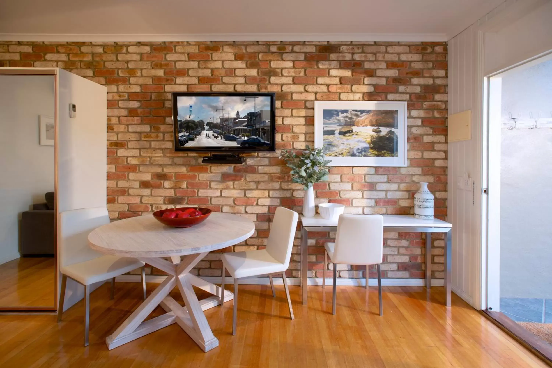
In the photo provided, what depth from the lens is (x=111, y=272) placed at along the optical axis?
217 cm

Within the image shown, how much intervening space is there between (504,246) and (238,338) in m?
2.91

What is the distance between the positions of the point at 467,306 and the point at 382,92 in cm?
222

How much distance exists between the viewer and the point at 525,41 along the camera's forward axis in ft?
6.84

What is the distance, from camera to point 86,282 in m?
2.04

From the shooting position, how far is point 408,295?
2799 mm

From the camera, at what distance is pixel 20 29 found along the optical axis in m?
2.84

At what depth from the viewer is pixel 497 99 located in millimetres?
2438

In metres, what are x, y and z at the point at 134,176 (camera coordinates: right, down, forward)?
(-1.52, -0.09, 3.01)

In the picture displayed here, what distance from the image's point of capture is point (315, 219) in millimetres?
2711

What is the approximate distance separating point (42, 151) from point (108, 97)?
92 centimetres

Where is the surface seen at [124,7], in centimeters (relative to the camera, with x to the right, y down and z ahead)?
(-130, -152, 242)

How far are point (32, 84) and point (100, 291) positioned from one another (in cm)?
199

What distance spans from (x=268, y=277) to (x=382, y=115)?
208 cm

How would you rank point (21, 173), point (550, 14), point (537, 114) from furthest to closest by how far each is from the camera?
point (537, 114)
point (21, 173)
point (550, 14)

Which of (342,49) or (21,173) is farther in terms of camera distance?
(342,49)

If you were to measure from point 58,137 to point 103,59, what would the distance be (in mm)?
1107

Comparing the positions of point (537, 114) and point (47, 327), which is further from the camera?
point (537, 114)

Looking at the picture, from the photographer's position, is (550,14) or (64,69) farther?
(64,69)

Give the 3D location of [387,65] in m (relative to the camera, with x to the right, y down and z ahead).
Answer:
(1.17, -1.24, 2.95)

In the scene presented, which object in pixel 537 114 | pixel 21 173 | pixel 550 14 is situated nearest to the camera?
pixel 550 14

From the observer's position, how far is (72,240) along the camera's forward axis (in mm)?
2328

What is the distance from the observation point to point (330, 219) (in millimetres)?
2689
